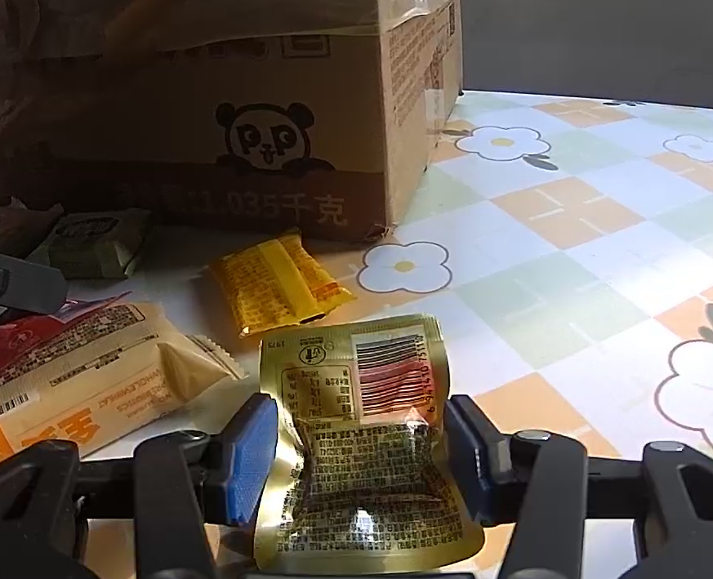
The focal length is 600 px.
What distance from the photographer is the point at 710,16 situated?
121.1cm

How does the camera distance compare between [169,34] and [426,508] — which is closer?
[426,508]

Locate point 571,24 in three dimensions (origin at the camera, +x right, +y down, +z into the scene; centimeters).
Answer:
(52.8, -64.3, 133.0)

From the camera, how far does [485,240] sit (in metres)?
0.266

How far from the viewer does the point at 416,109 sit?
0.284 meters

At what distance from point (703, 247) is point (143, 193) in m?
0.274

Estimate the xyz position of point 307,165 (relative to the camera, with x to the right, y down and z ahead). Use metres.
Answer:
(-0.021, -0.053, 0.258)

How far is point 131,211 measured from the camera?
0.285 meters

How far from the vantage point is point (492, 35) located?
54.96 inches

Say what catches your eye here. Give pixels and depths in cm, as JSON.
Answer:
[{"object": "floral tablecloth", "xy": [648, 244], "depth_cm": 25.1}]

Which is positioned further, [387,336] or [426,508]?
[387,336]

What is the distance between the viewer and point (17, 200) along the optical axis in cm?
32.7

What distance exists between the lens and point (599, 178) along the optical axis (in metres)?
0.307

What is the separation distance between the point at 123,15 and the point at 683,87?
150.6cm

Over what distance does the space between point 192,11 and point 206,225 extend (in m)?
0.110

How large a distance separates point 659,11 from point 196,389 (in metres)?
1.497

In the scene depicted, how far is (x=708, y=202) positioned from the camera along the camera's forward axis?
0.908ft

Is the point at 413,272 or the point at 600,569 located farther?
the point at 413,272
